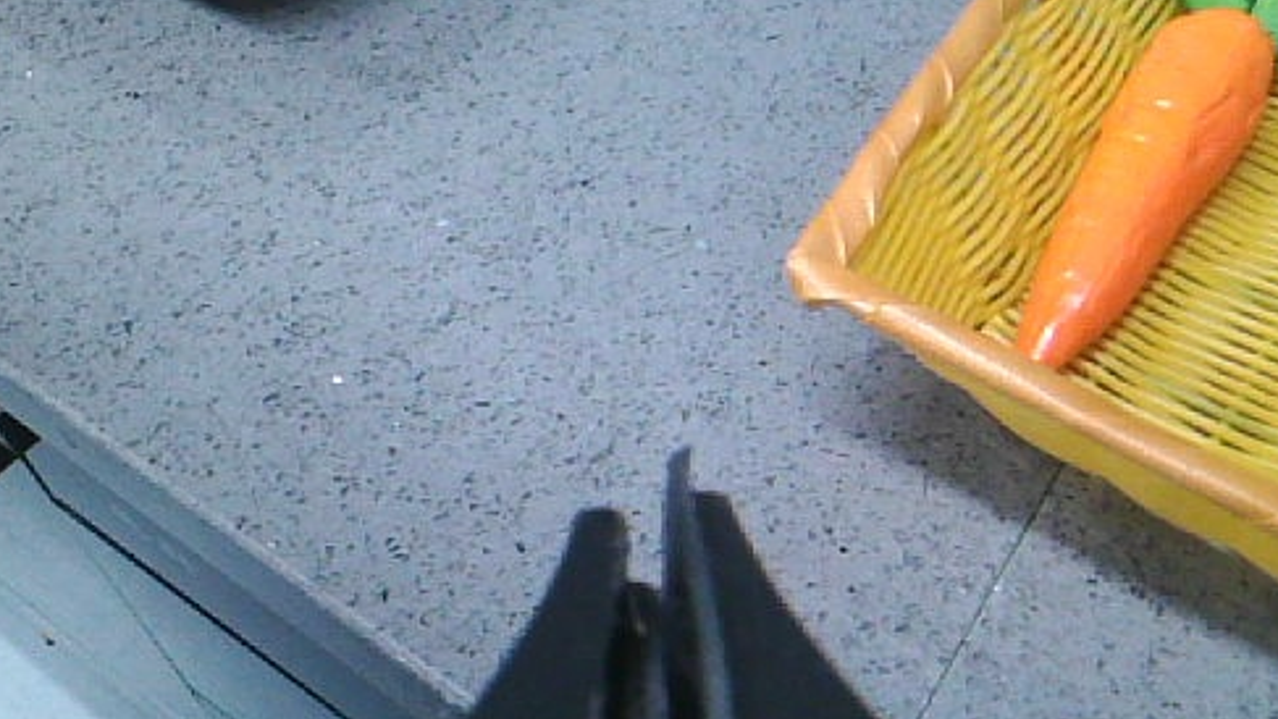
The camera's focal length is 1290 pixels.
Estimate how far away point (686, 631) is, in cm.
9.2
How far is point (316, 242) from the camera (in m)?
0.396
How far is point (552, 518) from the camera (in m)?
0.333
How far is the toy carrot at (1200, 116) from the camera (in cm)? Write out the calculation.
True span ≈ 3.7 cm
Edges: (1129, 76), (1248, 143)
Span in pixels = sqrt((1248 - 1129)^2 + (143 - 76)^2) = 137 px
Distance = focal length * true span / span in pixels = 1290 * 3.7 / 137 = 34.8 cm
